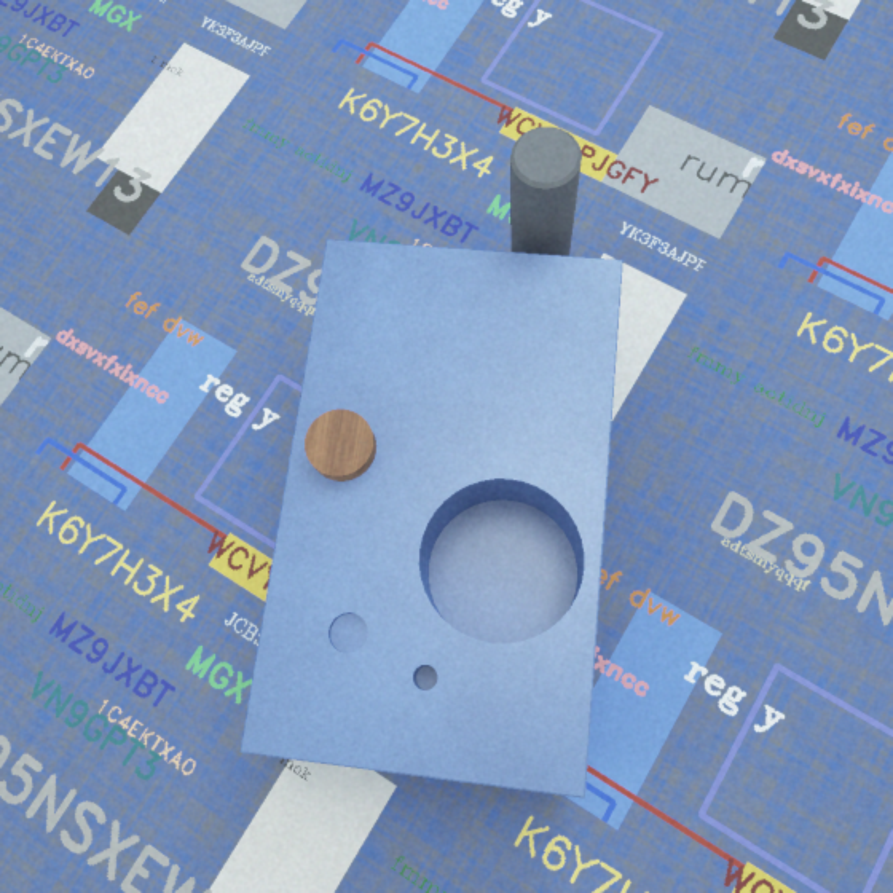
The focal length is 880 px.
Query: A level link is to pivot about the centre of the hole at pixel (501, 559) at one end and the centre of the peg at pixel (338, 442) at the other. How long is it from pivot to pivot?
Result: 61 millimetres
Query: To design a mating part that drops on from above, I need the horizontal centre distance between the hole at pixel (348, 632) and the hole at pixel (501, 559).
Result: 51 millimetres
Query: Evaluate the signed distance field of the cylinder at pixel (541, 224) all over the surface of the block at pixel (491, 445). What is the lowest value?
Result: 8 millimetres
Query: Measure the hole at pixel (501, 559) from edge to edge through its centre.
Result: 50 millimetres
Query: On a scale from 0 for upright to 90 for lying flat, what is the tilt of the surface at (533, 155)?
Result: 90 degrees
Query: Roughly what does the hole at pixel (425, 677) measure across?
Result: 7 millimetres
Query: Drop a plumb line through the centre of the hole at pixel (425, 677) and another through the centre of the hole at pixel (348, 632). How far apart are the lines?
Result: 27 millimetres
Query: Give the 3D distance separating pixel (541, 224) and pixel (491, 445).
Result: 76 millimetres
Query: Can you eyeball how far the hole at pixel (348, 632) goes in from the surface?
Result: 3 millimetres
